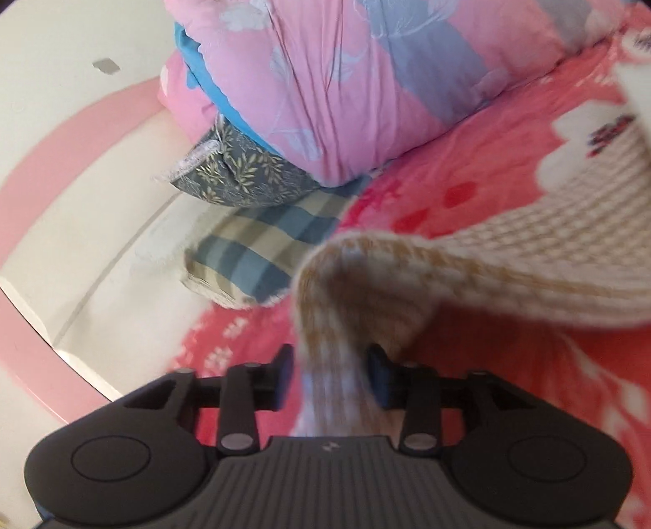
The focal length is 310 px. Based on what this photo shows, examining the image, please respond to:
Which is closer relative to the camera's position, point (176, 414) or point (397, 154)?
point (176, 414)

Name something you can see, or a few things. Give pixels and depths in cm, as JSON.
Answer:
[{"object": "grey leaf-print pillow", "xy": [243, 177], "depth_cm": 44.0}]

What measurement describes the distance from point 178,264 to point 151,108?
0.38m

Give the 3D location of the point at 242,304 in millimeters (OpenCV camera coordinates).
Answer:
(-121, 57, 442)

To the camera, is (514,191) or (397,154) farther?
(397,154)

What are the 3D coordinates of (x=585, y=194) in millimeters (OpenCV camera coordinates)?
(205, -59, 179)

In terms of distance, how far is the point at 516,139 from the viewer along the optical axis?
29.9cm

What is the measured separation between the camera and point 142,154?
53.2 centimetres

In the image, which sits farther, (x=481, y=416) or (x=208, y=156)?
(x=208, y=156)

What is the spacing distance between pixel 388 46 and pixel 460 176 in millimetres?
203

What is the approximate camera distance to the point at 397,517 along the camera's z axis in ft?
0.13

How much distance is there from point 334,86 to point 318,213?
195 mm

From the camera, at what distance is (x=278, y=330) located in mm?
352

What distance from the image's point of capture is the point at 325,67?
1.141ft

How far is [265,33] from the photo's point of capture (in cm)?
33.2

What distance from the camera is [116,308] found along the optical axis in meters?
0.45

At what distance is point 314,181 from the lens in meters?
0.48

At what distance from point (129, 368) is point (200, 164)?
14.13 inches
